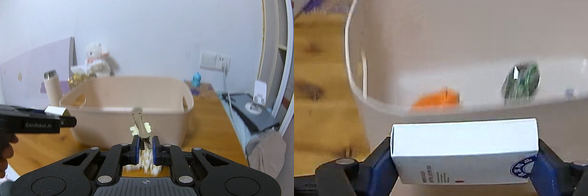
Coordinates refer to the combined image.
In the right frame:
[INFO] the small white box at x=465, y=153 actual length (inches): 2.1
[INFO] the small white box at x=465, y=153 distance from lens (inches): 4.9
